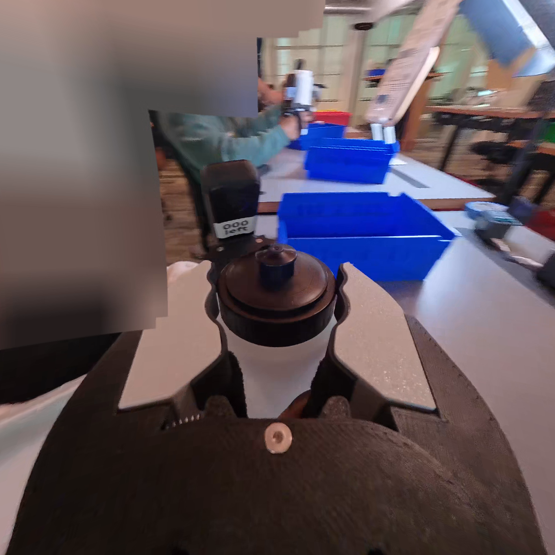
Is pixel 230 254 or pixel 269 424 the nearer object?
pixel 269 424

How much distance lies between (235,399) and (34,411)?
18.1cm

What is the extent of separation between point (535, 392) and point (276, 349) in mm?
317

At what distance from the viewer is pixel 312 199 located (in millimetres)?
534

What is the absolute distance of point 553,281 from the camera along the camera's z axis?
1.373 ft

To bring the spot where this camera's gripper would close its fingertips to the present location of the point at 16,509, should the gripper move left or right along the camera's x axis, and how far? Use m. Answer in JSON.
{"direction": "left", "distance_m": 0.159}

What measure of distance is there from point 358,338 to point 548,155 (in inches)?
94.71

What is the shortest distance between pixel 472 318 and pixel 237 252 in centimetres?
38.7

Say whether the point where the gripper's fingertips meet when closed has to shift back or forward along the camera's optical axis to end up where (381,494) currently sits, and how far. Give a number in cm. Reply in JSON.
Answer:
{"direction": "back", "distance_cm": 10.2}

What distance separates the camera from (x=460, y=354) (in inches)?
12.65

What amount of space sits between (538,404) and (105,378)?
42.2 centimetres

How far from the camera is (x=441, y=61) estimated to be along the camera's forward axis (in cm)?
453.8

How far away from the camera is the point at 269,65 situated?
4.896 m

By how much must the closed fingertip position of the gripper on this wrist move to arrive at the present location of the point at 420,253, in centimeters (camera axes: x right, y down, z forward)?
(24.4, -3.2, 25.0)

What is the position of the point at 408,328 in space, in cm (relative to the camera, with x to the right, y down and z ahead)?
(4.7, 1.8, 8.3)

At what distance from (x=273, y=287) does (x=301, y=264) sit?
25 millimetres

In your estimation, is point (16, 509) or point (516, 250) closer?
point (16, 509)

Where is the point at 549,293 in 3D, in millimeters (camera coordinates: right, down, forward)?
(482, 28, 412)

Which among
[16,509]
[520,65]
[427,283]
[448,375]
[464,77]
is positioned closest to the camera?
[448,375]

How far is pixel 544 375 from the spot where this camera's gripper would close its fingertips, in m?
0.395

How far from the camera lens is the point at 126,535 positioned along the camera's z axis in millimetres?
38

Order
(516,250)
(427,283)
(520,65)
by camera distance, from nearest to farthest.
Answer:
(427,283) → (516,250) → (520,65)

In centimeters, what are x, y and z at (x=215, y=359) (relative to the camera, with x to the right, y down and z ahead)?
(-1.9, 2.5, 7.2)

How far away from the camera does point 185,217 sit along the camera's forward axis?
2399mm

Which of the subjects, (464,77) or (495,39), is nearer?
(495,39)

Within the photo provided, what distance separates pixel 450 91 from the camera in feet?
15.191

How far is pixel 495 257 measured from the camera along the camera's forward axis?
50.0 centimetres
